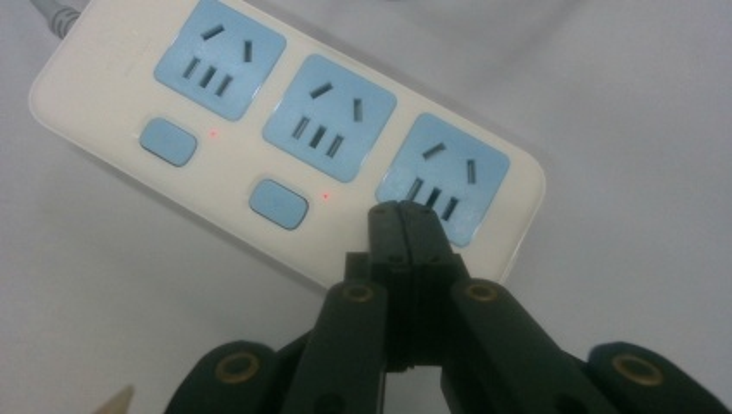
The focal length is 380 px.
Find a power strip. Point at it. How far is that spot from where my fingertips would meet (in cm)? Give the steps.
Where the fingertips would meet: pixel (395, 228), depth ≈ 11.2 cm
Power strip: pixel (275, 135), depth ≈ 12.3 cm
Ahead = object depth - fingertip depth = 12.3 - 11.2 = 1.1 cm
Right of the fingertips ≈ -3.8 cm
Down from the fingertips ≈ -3.0 cm
Straight-line distance = √(ahead² + right² + down²) = √(1.1² + (-3.8)² + (-3.0)²) = 5.0 cm
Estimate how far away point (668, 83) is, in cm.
15.9
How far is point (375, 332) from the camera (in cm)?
6.1
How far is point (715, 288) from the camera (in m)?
0.150
